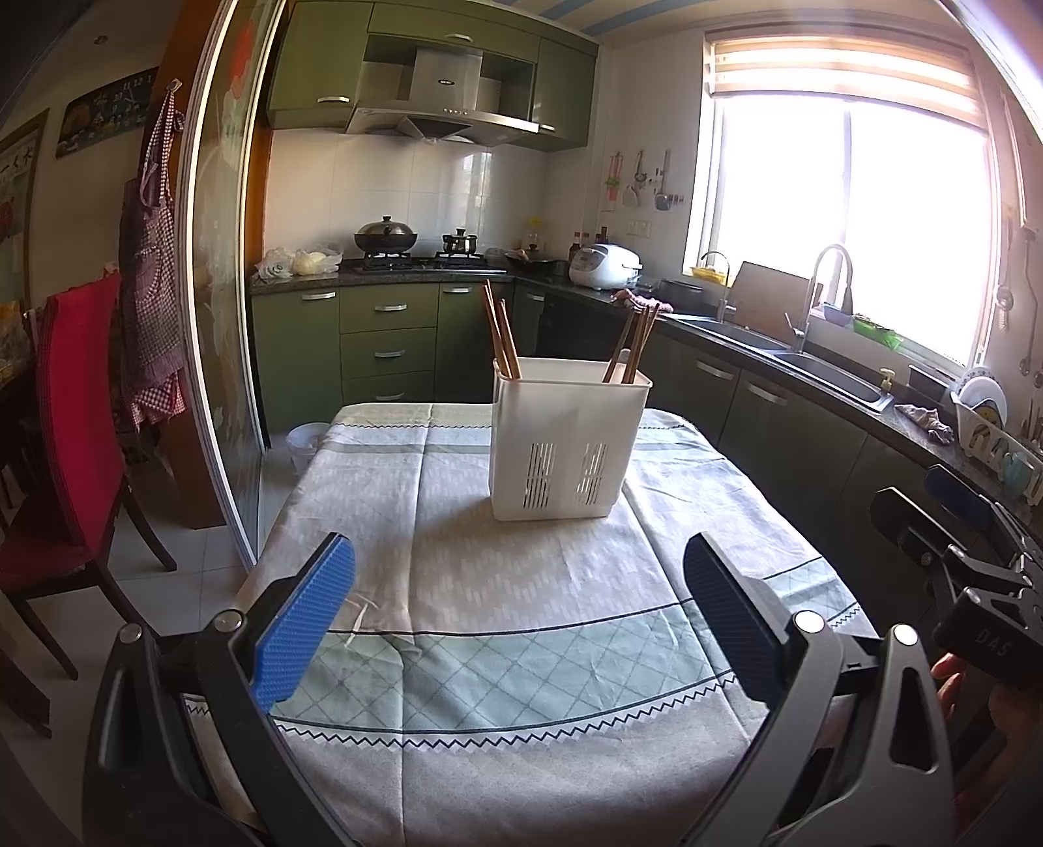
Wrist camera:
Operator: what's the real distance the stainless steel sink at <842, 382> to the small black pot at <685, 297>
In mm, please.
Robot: around 768mm
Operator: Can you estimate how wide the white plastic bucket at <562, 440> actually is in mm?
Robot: around 137mm
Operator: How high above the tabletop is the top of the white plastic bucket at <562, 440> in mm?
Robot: around 155mm
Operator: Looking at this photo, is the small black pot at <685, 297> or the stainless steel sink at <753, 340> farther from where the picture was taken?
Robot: the small black pot
